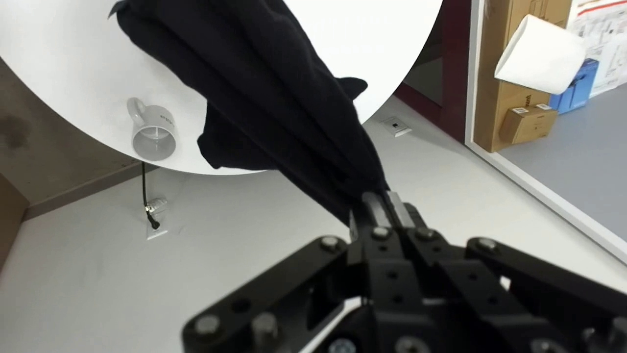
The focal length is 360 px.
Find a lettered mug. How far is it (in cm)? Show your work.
Position in the image: (159, 123)
Edge pixels: (150, 105), (156, 160)
Apparent span = sqrt((156 - 150)^2 + (160 - 105)^2) = 55 px
Physical span ≈ 10.9 cm
Depth = focal length * physical span / apparent span = 360 * 10.9 / 55 = 71.3 cm
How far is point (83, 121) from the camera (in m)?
0.696
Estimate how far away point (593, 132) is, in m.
1.049
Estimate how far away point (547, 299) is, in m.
0.105
